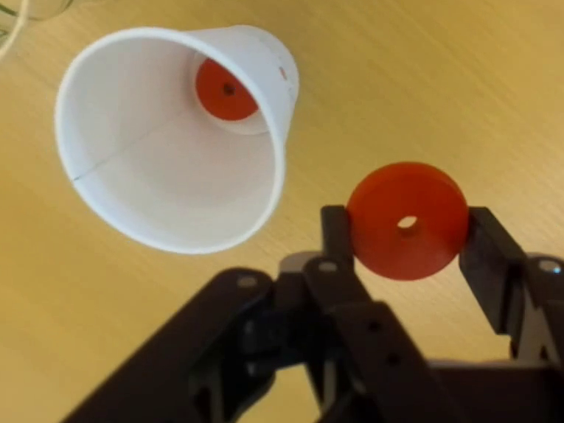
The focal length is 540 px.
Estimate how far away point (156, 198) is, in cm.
23.7
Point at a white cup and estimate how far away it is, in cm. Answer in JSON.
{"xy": [174, 170], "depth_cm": 25.8}
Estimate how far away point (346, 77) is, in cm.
29.0
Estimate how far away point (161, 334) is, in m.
0.10
